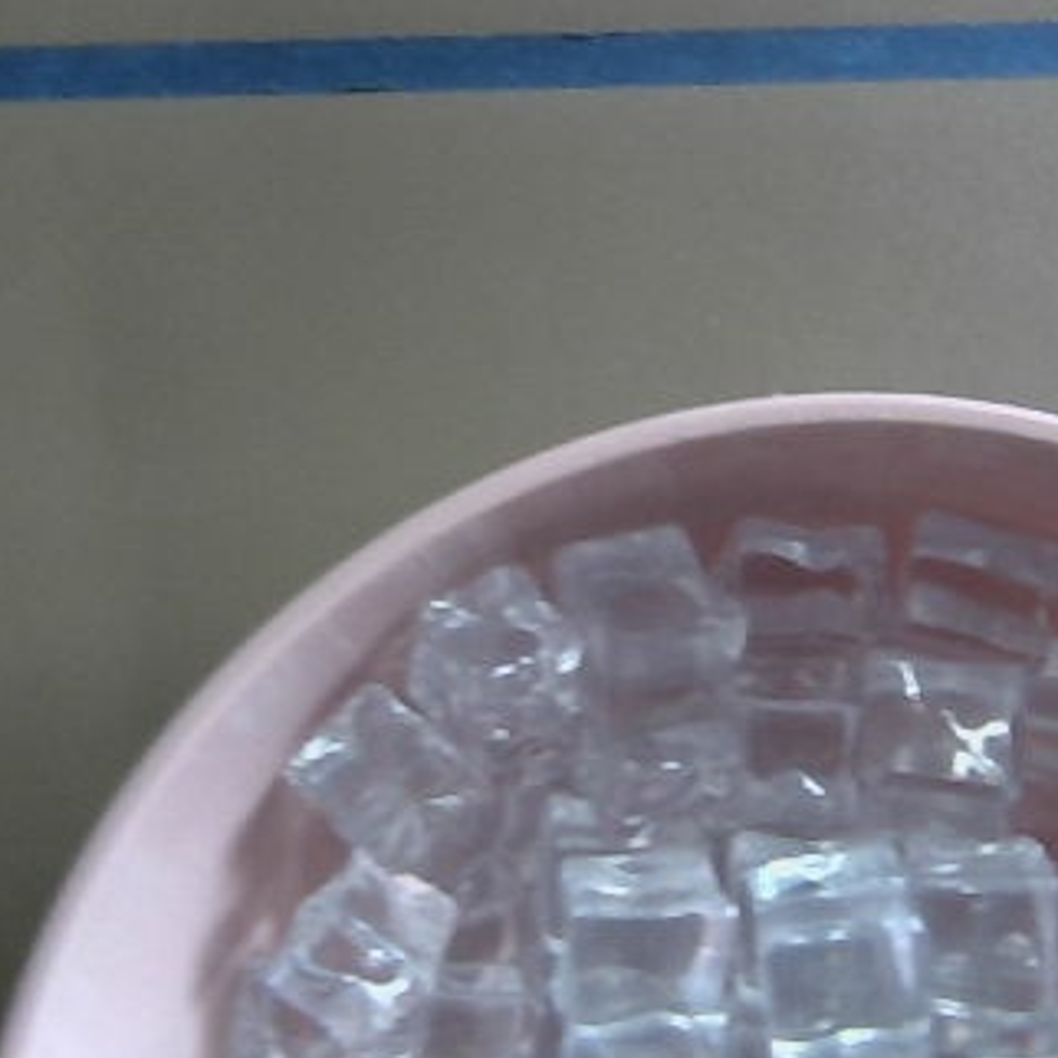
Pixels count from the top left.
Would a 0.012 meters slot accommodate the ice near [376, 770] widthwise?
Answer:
no
